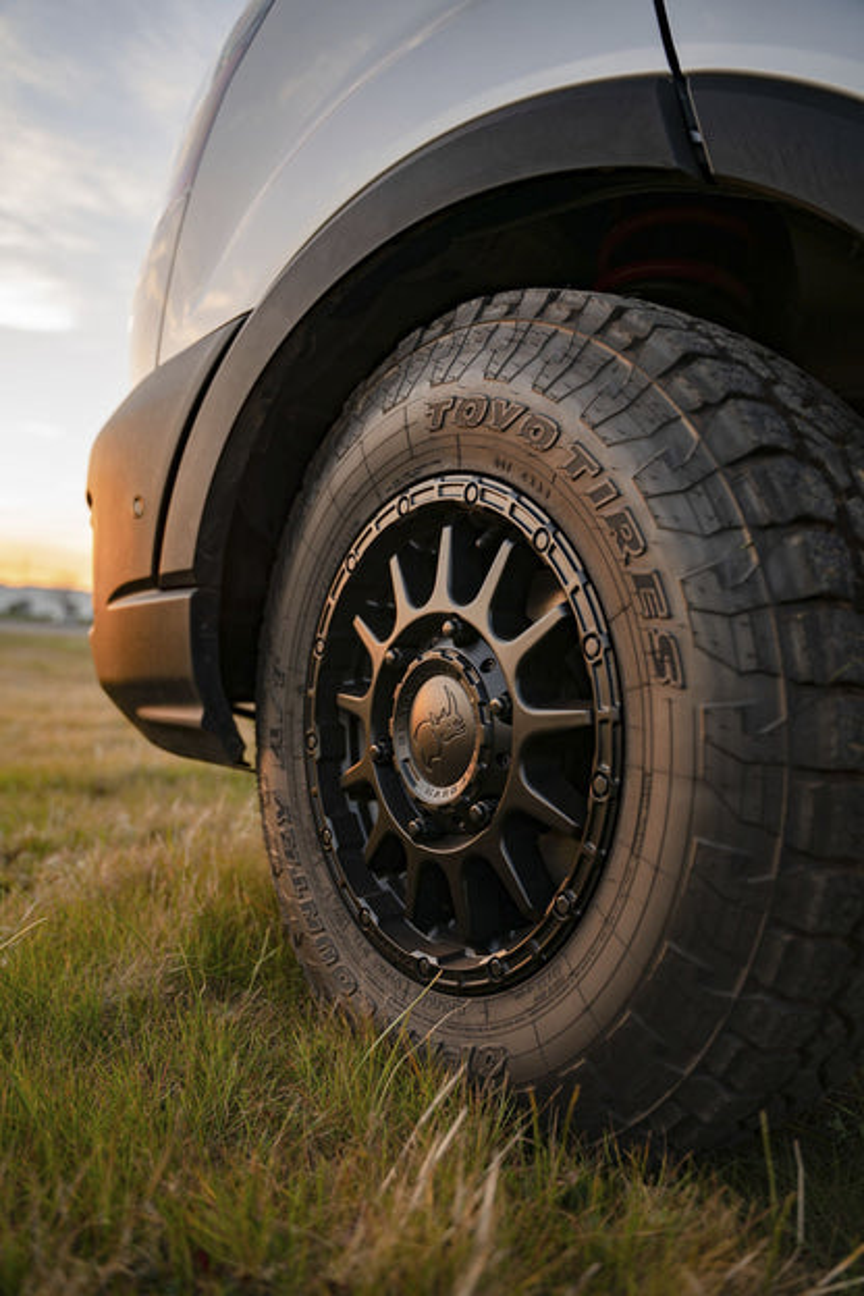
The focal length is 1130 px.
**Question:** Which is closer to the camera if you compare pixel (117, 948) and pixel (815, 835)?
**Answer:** pixel (815, 835)

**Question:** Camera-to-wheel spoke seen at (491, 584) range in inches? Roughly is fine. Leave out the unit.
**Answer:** 38

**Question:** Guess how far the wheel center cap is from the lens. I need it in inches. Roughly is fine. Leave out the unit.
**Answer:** 39

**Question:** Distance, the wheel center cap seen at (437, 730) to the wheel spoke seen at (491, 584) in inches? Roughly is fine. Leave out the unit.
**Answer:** 5

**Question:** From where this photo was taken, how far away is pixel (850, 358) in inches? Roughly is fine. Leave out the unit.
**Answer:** 44

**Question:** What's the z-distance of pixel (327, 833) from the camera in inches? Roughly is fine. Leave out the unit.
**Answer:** 43

